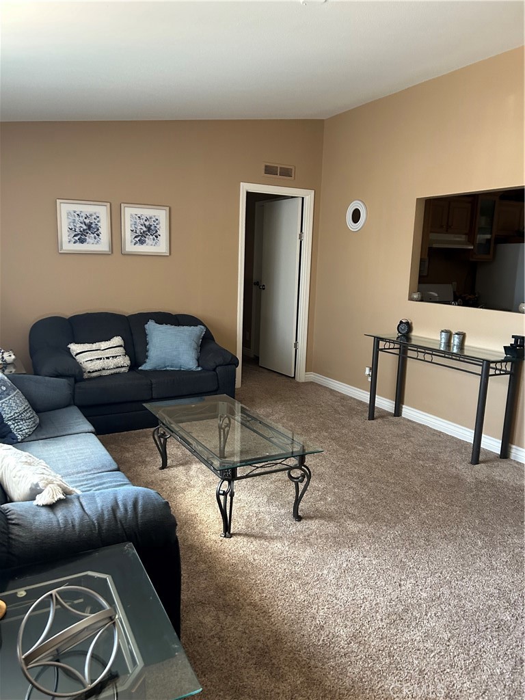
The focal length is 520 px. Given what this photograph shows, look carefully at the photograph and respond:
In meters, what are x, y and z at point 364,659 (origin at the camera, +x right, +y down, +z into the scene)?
(0.36, 1.09, 1.82)

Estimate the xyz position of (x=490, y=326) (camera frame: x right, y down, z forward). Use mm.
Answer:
(1689, -175, 3832)

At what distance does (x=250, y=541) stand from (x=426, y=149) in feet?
11.3

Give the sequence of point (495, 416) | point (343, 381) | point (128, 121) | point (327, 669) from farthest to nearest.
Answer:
1. point (343, 381)
2. point (128, 121)
3. point (495, 416)
4. point (327, 669)

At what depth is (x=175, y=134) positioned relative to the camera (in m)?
4.82

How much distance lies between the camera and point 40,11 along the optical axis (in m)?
2.17

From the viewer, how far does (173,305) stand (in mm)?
5094

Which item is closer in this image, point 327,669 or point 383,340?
point 327,669

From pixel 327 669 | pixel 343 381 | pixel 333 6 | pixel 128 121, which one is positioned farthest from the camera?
pixel 343 381

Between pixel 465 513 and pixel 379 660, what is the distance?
1.32m

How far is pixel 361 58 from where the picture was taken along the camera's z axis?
11.6ft

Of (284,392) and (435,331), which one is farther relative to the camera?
(284,392)

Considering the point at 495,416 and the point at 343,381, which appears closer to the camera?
the point at 495,416

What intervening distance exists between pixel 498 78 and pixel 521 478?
2.78 m

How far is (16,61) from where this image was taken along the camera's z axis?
270 centimetres

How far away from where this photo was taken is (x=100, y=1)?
217 centimetres

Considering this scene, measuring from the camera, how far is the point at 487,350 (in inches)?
151

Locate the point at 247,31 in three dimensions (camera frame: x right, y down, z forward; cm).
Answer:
(-8, -170, 276)

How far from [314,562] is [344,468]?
3.70ft

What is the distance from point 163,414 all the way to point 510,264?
302 centimetres

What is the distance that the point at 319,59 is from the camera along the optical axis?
3436mm

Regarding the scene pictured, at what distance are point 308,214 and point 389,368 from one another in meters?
1.93

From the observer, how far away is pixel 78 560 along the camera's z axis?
1521mm
